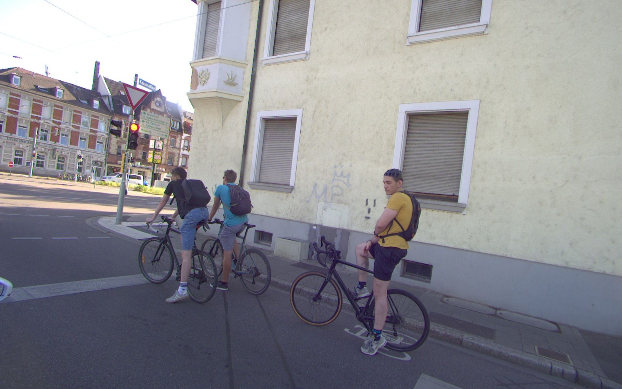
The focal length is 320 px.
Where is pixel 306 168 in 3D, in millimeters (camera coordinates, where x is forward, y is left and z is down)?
(7992, 140, -840)

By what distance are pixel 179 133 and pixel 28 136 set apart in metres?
24.4

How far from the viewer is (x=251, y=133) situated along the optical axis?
9.01m

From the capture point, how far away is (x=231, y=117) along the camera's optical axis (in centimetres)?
946

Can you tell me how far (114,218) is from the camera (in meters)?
11.5

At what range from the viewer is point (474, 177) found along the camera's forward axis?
6.02 meters

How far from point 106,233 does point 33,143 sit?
4670cm

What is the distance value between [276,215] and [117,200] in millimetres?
15696

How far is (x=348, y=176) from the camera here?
739 centimetres

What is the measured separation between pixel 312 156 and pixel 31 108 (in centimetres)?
5617

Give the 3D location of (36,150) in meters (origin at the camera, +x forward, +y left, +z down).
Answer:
(46.43, 40.07, -7.38)

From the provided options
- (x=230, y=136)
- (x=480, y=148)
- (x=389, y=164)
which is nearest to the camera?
(x=480, y=148)

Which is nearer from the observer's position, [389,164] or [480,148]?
[480,148]

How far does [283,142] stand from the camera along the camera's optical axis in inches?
339

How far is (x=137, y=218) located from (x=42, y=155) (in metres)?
49.0

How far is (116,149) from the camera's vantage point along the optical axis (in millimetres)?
55808

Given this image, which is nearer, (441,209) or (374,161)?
(441,209)

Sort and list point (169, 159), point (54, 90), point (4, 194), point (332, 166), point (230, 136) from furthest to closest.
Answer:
1. point (169, 159)
2. point (54, 90)
3. point (4, 194)
4. point (230, 136)
5. point (332, 166)

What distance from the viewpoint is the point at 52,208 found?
1193 centimetres

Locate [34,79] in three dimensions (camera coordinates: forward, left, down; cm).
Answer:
(4810, 4180, -1787)

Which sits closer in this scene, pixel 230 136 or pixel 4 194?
pixel 230 136

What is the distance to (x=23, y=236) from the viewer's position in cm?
686

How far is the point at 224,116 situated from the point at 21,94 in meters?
52.9
